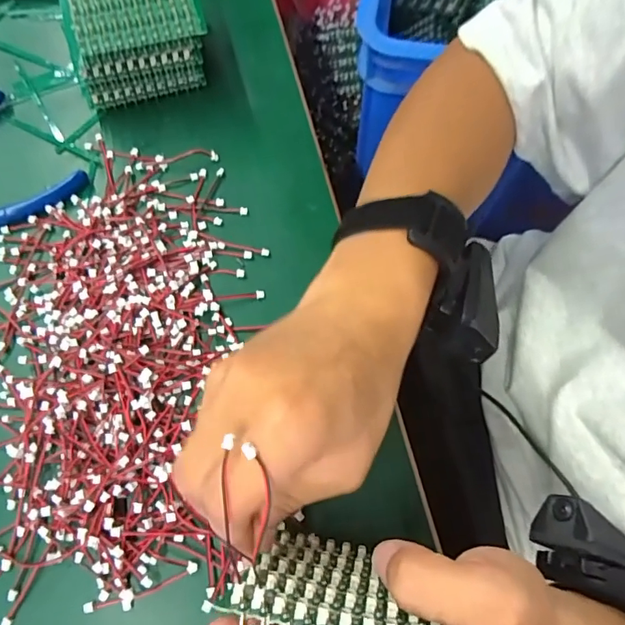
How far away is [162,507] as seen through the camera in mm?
234

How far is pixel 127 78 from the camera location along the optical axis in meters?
0.330

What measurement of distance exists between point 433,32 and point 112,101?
0.537 m

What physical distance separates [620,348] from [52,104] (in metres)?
0.439

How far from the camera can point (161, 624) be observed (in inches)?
8.62

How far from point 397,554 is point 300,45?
0.704 metres

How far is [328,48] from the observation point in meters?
0.729

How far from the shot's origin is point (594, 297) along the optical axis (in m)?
0.348

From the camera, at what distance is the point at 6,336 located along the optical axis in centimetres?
27.2

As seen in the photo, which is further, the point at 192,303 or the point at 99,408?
the point at 192,303

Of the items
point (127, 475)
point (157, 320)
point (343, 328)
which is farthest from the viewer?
point (157, 320)

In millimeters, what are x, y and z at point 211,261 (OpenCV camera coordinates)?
(-65, -31, 300)

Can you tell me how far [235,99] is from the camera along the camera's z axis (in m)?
0.360

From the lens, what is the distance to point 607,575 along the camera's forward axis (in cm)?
23.8

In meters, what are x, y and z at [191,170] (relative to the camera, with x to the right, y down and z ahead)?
(-0.083, -0.094, 0.329)

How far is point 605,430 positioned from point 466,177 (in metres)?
0.190

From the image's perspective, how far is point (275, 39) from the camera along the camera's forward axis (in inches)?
15.46

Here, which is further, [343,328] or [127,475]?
[127,475]

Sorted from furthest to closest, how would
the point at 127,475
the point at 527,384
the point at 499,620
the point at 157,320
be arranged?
the point at 527,384, the point at 157,320, the point at 127,475, the point at 499,620

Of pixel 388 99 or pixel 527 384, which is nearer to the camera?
pixel 527 384

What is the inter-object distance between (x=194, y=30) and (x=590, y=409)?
0.361m

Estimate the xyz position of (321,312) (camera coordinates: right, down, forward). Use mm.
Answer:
(3, 1, 207)

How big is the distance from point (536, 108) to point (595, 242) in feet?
0.327
